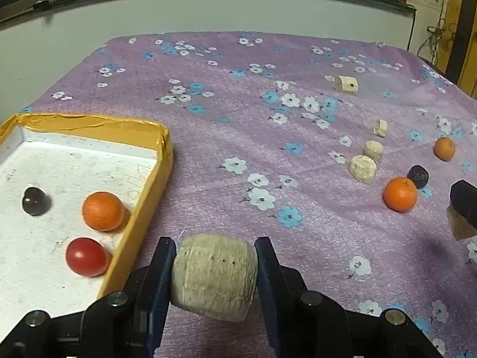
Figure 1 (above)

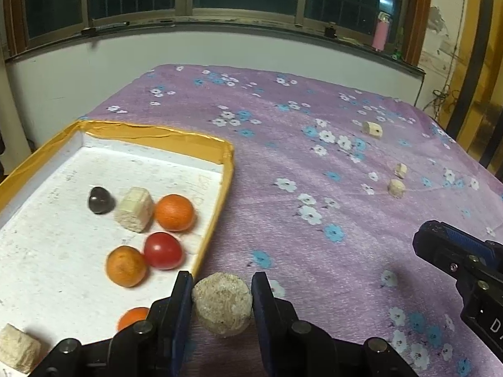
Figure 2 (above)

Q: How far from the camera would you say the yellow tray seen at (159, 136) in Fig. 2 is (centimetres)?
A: Approx. 27.8 centimeters.
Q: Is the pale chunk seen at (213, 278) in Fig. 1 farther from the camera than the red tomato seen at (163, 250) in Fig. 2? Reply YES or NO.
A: NO.
